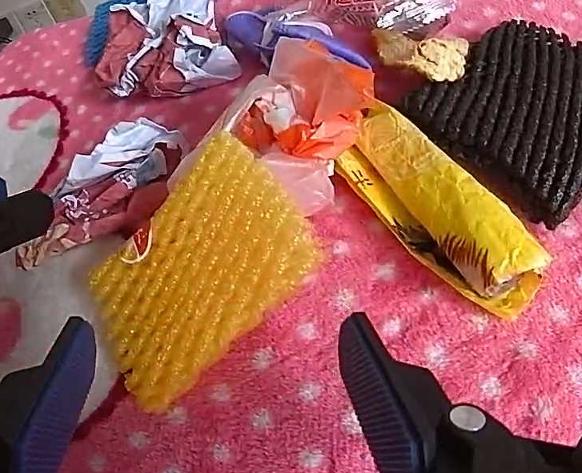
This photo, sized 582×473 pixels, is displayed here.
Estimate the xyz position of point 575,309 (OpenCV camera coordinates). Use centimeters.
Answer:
(9.2, 2.4, 13.9)

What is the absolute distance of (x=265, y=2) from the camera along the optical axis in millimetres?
269

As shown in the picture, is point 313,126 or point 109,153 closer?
point 313,126

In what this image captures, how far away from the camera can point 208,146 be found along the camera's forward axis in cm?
14.9

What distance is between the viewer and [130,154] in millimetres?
194

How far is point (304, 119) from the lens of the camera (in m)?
0.16

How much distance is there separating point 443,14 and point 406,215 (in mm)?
90

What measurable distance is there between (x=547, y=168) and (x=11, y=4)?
3.714 ft

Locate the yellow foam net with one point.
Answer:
(208,233)

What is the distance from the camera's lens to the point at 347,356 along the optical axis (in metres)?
0.11

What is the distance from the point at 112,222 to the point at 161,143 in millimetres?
39

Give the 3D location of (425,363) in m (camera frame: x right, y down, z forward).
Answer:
(0.041, 0.038, 0.143)

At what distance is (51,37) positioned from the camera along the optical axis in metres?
0.31

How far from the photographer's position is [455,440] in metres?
0.08

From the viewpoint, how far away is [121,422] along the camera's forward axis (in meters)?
0.15

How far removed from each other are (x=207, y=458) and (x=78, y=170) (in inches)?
4.85

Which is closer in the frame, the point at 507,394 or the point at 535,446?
the point at 535,446

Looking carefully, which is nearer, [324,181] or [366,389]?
[366,389]
